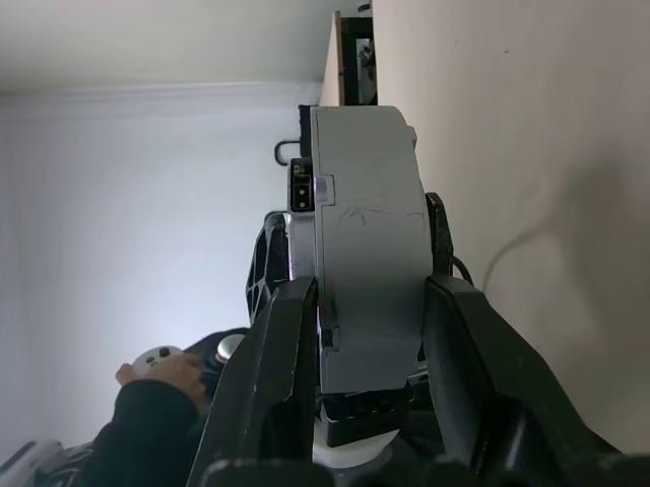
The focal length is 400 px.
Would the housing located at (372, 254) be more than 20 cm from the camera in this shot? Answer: No.
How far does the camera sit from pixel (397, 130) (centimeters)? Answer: ~10.7 cm.
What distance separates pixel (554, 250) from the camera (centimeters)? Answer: ~20.7 cm.
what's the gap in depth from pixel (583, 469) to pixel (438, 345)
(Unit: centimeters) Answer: ~3.7 cm.
